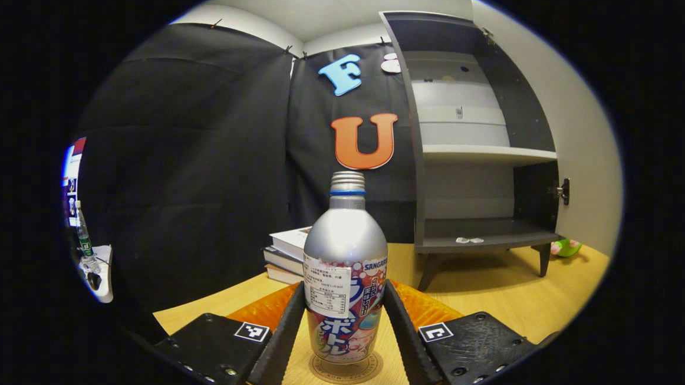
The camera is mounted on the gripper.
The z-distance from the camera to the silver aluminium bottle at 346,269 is 0.095 m.
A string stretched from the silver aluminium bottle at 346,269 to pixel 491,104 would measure 0.744 m.
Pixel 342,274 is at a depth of 0.095 m.
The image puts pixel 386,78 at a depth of 0.797 m.
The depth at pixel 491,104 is 0.439 m.
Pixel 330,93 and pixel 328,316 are 1.067 m apart.
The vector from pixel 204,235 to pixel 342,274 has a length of 0.811 m.
